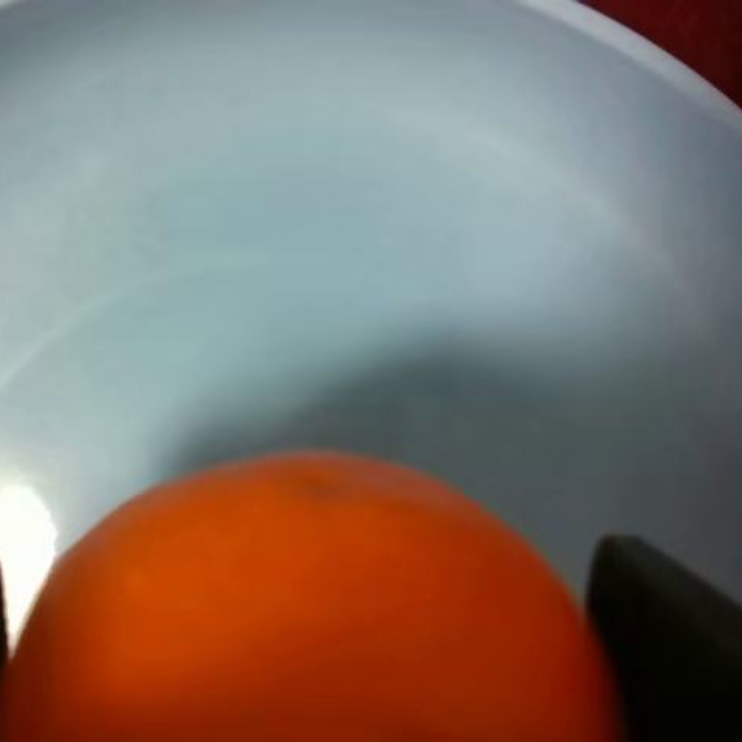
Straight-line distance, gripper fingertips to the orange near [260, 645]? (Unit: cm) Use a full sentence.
Measured at the fingertips, my distance to the orange near [260, 645] is 3.2 centimeters.
